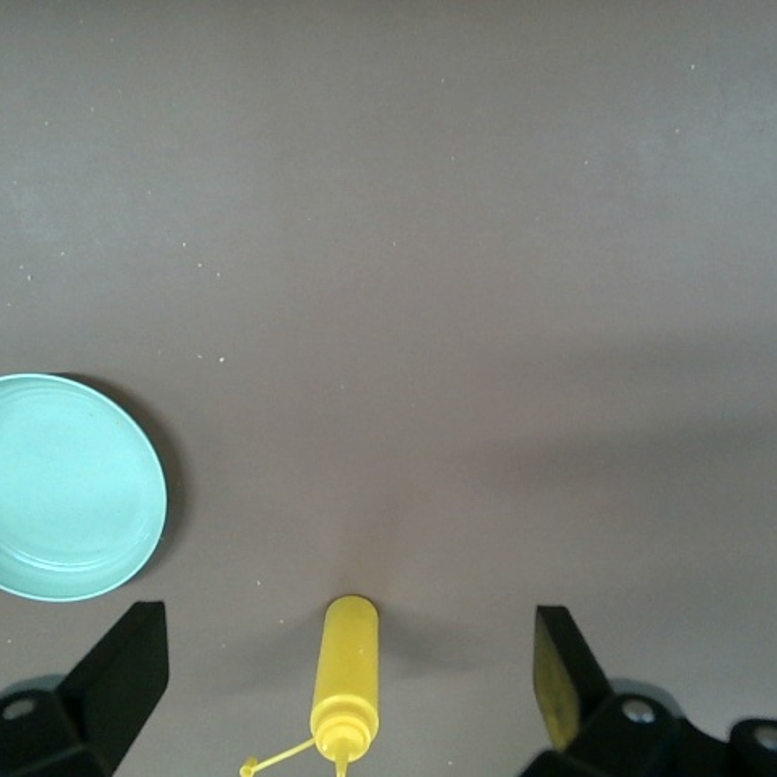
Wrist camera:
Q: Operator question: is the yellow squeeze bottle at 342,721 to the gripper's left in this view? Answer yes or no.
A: yes
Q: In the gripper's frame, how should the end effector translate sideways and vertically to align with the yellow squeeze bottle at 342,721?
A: 2.4cm to the left, then 18.3cm down
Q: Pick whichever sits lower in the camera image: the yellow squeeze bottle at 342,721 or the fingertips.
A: the yellow squeeze bottle at 342,721
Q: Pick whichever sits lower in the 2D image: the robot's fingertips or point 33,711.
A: point 33,711
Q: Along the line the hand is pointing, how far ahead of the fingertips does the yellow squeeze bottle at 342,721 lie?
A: 22.4cm
